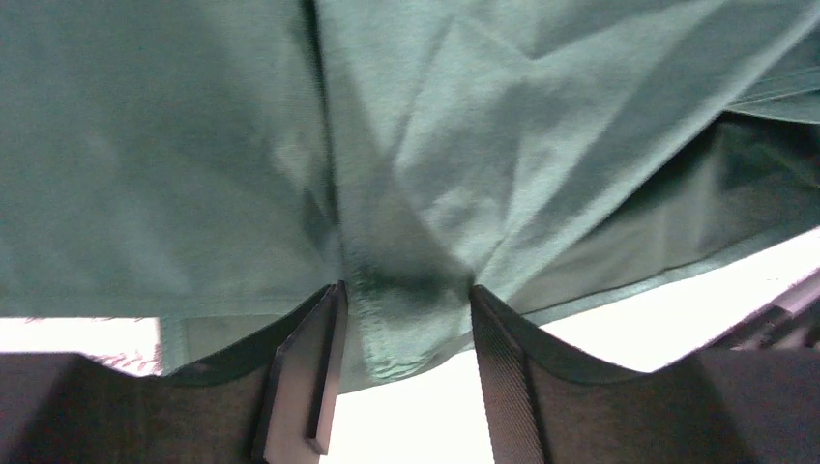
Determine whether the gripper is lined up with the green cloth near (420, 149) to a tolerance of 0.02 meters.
No.
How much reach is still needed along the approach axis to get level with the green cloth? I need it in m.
0.020 meters.
